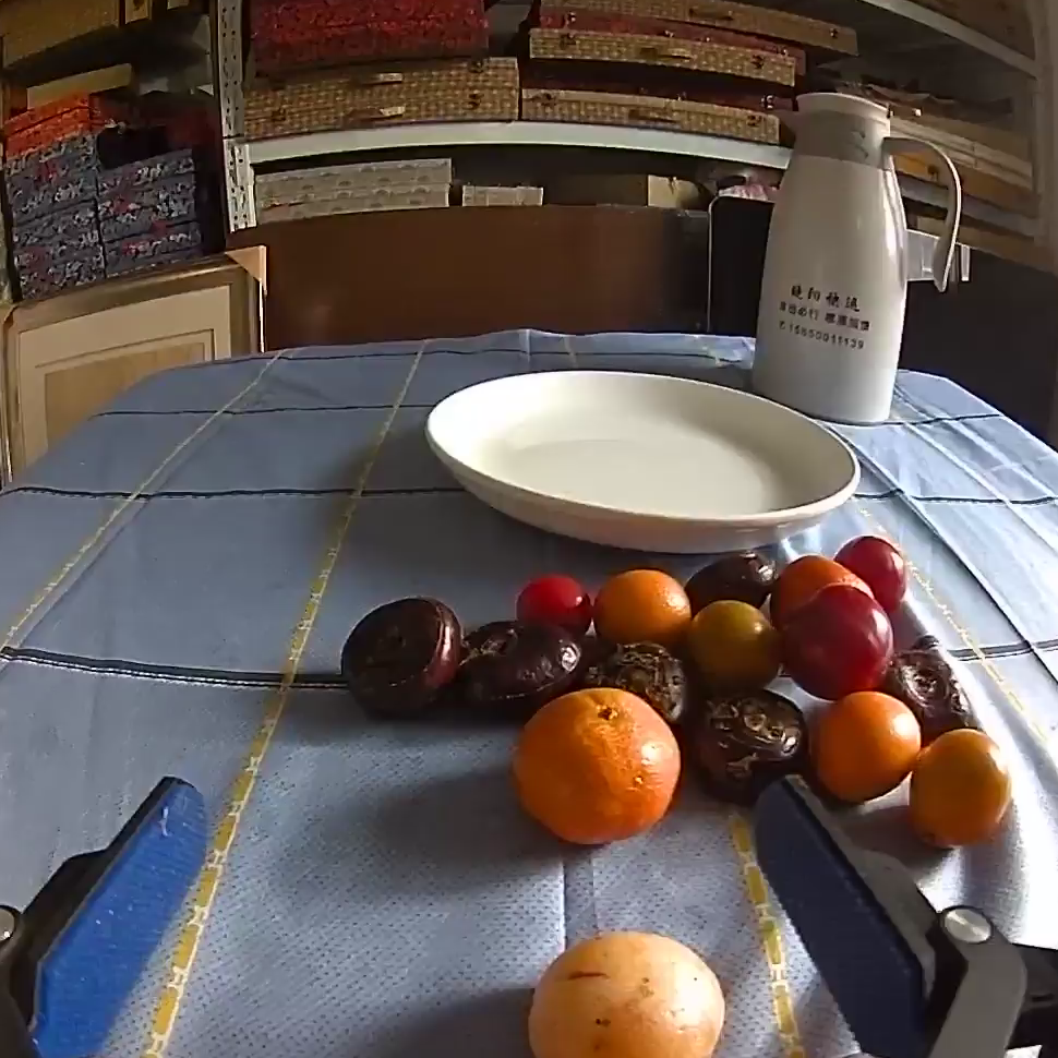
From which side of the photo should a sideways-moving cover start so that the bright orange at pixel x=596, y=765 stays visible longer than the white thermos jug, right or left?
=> Right
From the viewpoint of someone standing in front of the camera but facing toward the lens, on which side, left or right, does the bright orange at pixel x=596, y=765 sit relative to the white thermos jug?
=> Right
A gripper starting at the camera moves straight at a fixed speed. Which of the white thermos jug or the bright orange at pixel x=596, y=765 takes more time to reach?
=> The white thermos jug
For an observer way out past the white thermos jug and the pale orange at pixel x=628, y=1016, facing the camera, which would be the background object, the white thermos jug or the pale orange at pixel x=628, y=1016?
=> The pale orange
